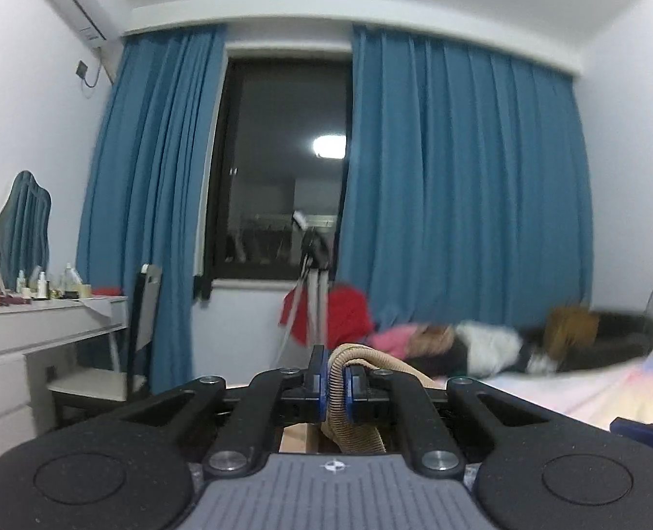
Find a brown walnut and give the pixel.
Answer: This image doesn't seem to have a brown walnut in it.
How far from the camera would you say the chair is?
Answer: 1.24 m
